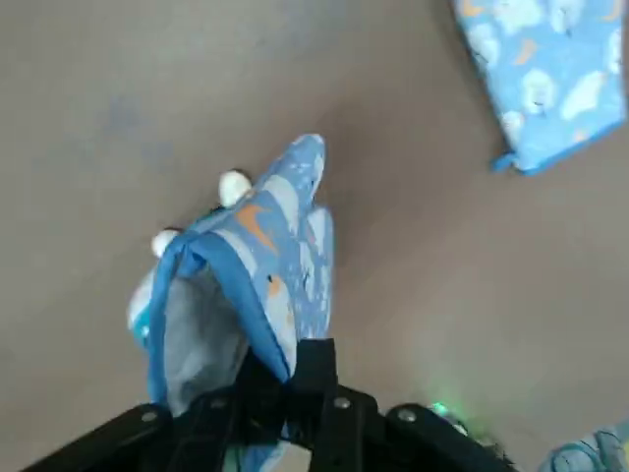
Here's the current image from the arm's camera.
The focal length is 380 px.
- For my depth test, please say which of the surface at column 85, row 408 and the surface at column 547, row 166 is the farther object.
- the surface at column 85, row 408
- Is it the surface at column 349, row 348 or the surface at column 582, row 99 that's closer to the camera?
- the surface at column 582, row 99
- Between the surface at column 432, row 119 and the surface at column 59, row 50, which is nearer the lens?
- the surface at column 59, row 50
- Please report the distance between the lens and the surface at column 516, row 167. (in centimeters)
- 45.7 centimetres
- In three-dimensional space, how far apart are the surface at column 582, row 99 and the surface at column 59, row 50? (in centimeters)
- 53.5 centimetres
